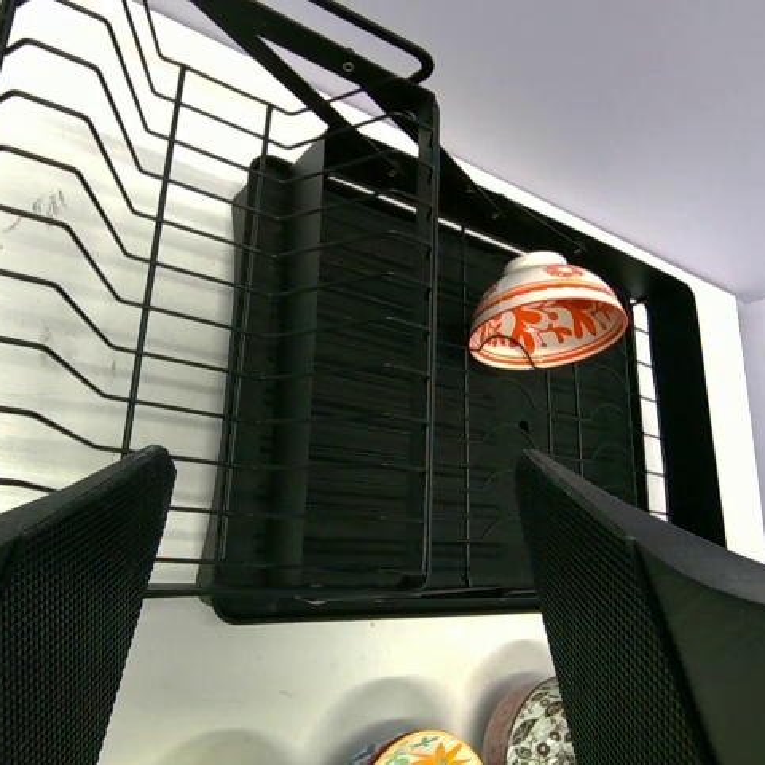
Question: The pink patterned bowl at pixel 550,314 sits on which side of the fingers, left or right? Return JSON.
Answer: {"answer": "right"}

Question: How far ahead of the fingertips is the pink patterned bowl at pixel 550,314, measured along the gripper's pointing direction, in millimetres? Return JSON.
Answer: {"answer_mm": 286}

